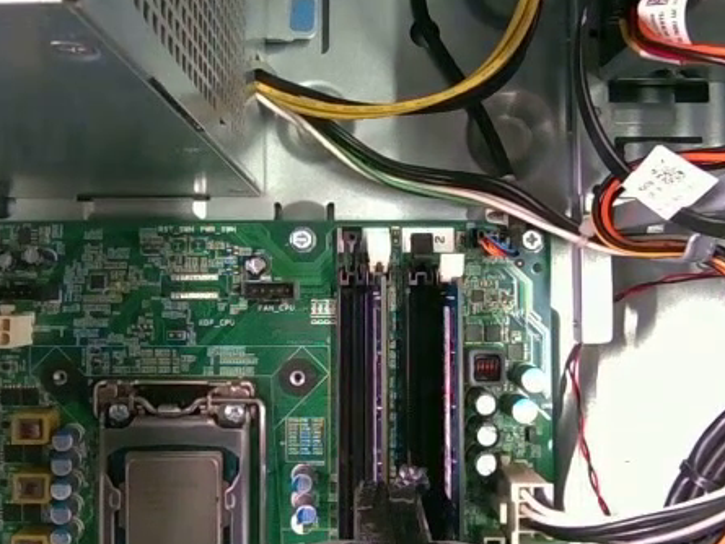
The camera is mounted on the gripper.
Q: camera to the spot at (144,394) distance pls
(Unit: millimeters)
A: 201 mm
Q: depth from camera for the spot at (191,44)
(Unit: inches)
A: 4.5 in
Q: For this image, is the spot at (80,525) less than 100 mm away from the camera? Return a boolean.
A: false
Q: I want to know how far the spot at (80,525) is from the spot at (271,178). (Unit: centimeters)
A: 12.5 cm
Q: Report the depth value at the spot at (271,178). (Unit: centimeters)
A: 21.6 cm
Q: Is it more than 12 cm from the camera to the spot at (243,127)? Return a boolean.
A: true
